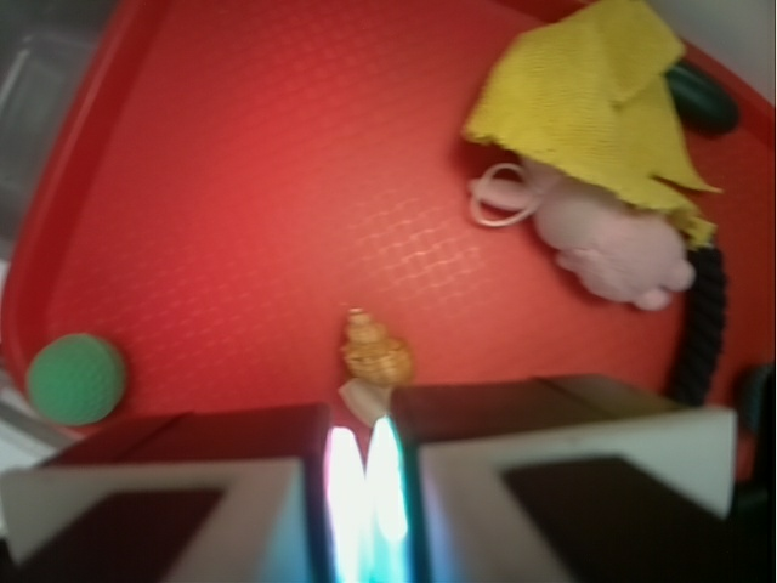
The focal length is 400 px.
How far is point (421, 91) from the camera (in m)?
0.197
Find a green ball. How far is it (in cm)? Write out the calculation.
Position in the image: (77, 377)
Opposite edges: (27, 379), (125, 379)
Size in pixels = 125 − 27 = 98 px
Actual size ≈ 4.2 cm
Depth = focal length × actual size ÷ size in pixels = 400 × 4.2 ÷ 98 = 17.1 cm
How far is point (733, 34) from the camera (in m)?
0.191
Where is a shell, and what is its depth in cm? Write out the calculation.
Position in the image: (379, 358)
Opposite edges: (346, 333), (409, 381)
Size in pixels = √((409 − 346)² + (381 − 333)²) = 79 px
Actual size ≈ 3.3 cm
Depth = focal length × actual size ÷ size in pixels = 400 × 3.3 ÷ 79 = 16.7 cm
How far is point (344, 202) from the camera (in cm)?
19.6
